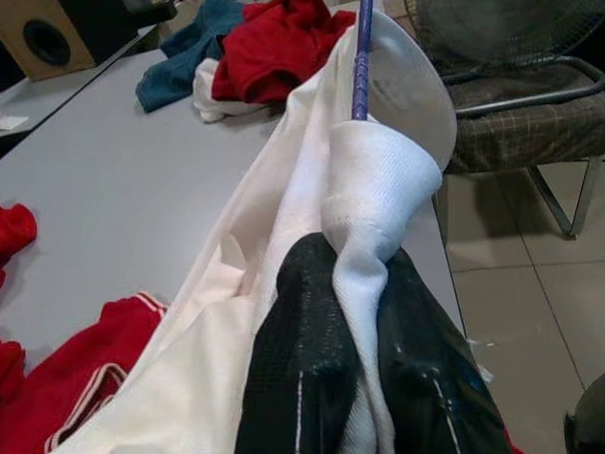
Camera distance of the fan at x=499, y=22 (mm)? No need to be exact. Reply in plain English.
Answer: Estimated at 929 mm.
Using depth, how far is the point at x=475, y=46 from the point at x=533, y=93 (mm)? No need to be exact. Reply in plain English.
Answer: I get 183 mm.
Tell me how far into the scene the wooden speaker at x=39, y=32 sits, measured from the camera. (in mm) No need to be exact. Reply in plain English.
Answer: About 1038 mm.
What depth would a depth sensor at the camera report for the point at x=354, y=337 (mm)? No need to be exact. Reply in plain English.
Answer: Roughly 60 mm.
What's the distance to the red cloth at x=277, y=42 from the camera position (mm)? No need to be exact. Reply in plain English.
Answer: 569 mm.
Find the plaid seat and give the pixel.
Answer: x=529, y=120
